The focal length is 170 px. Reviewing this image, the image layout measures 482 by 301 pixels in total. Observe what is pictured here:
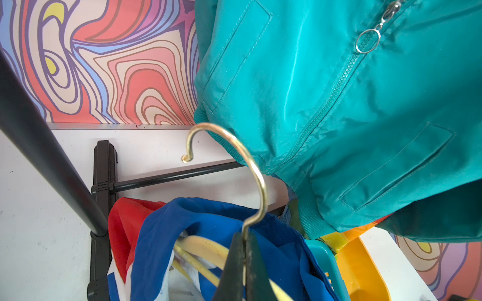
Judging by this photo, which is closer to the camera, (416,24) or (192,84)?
(416,24)

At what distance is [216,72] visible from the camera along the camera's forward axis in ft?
0.58

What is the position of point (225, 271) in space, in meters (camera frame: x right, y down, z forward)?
(-0.007, 0.046, 0.067)

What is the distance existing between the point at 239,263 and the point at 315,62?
0.20 metres

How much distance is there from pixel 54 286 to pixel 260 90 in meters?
0.41

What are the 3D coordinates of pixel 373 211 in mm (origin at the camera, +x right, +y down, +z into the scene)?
(154, 69, 197)

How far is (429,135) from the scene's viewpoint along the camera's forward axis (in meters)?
0.17

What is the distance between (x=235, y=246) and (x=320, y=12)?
215 mm

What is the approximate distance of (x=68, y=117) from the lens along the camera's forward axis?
1.400ft

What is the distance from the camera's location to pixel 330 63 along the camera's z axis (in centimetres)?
19.4

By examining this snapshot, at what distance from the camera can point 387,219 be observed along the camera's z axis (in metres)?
0.25

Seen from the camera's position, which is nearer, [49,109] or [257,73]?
[257,73]

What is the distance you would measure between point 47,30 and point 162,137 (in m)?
0.28

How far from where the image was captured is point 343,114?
220 millimetres

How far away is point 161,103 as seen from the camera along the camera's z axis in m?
0.49

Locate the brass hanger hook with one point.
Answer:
[211,125]

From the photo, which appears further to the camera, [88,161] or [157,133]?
[157,133]

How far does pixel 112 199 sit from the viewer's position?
13.22 inches
